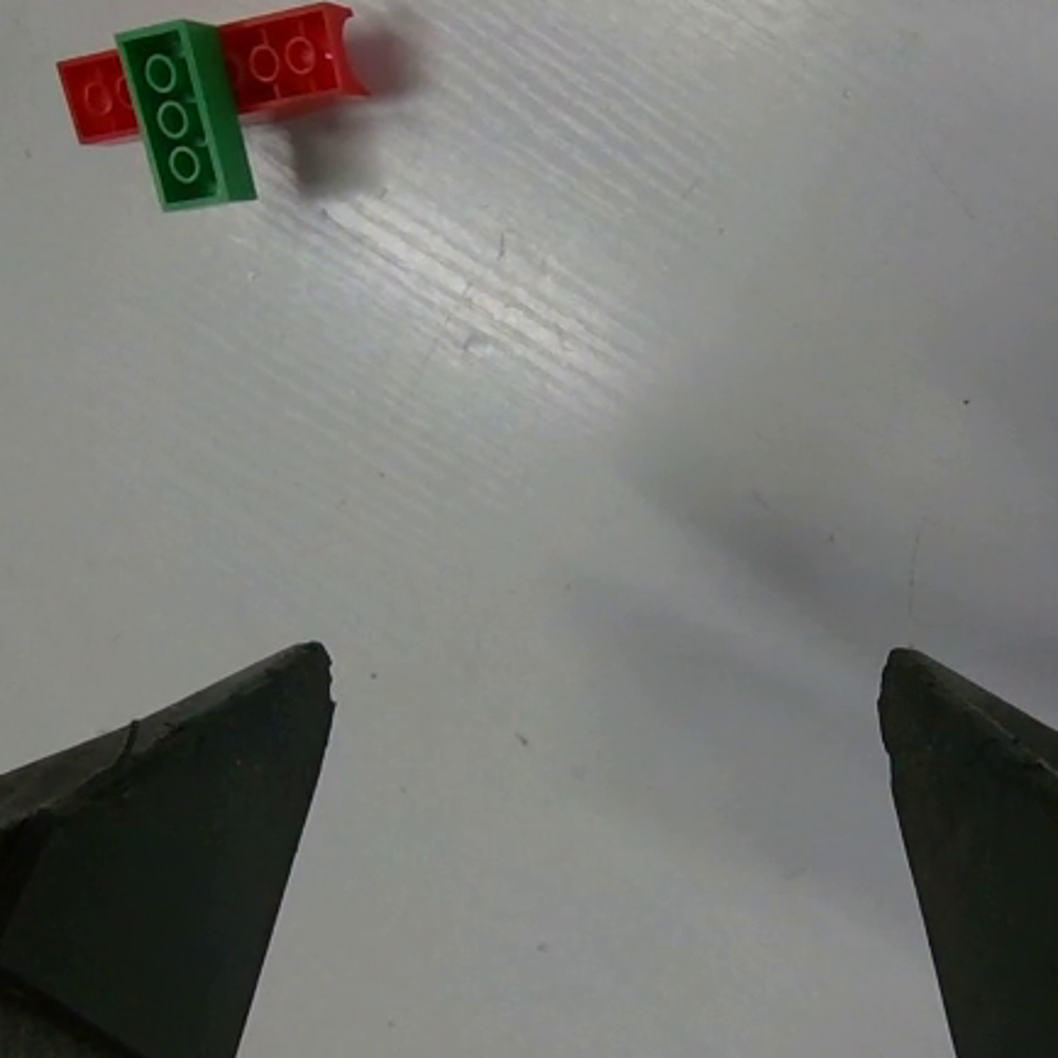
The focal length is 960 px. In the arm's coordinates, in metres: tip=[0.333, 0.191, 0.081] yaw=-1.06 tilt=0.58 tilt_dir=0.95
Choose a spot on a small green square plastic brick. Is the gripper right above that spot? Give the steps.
Small green square plastic brick: at (172, 64)
Going straight down, the gripper lands at: (696, 528)
Offset right in the picture ≈ -0.094 m
Offset up in the picture ≈ 0.093 m
Picture right, in the arm's axes = (cos(yaw), sin(yaw)) = (cos(-1.06), sin(-1.06)) = (0.489, -0.872)
Picture up, in the arm's axes = (-sin(yaw), cos(yaw)) = (0.872, 0.489)
Move = offset right × picture right + offset up × picture up = -0.094 × (0.489, -0.872) + 0.093 × (0.872, 0.489) = (0.035, 0.127) m
New position = tip + move = (0.333, 0.191) + (0.035, 0.127) = (0.368, 0.318) m
Distance to move = √(0.035² + 0.127²) = 0.132 m
Lined up (within 0.02 m)? 0.132 ≥ 0.02, so no
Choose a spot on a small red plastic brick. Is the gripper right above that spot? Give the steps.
Small red plastic brick: at (91, 79)
Going straight down, the gripper lands at: (696, 528)
Offset right in the picture ≈ -0.121 m
Offset up in the picture ≈ 0.092 m
Picture right, in the arm's axes = (cos(yaw), sin(yaw)) = (cos(-1.06), sin(-1.06)) = (0.489, -0.872)
Picture up, in the arm's axes = (-sin(yaw), cos(yaw)) = (0.872, 0.489)
Move = offset right × picture right + offset up × picture up = -0.121 × (0.489, -0.872) + 0.092 × (0.872, 0.489) = (0.021, 0.150) m
New position = tip + move = (0.333, 0.191) + (0.021, 0.150) = (0.354, 0.341) m
Distance to move = √(0.021² + 0.150²) = 0.151 m
Lined up (within 0.02 m)? 0.151 ≥ 0.02, so no
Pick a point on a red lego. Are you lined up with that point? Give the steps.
Red lego: at (287, 59)
Going straight down, the gripper lands at: (696, 528)
Offset right in the picture ≈ -0.076 m
Offset up in the picture ≈ 0.094 m
Picture right, in the arm's axes = (cos(yaw), sin(yaw)) = (cos(-1.06), sin(-1.06)) = (0.489, -0.872)
Picture up, in the arm's axes = (-sin(yaw), cos(yaw)) = (0.872, 0.489)
Move = offset right × picture right + offset up × picture up = -0.076 × (0.489, -0.872) + 0.094 × (0.872, 0.489) = (0.045, 0.112) m
New position = tip + move = (0.333, 0.191) + (0.045, 0.112) = (0.378, 0.303) m
Distance to move = √(0.045² + 0.112²) = 0.121 m
Lined up (within 0.02 m)? 0.121 ≥ 0.02, so no
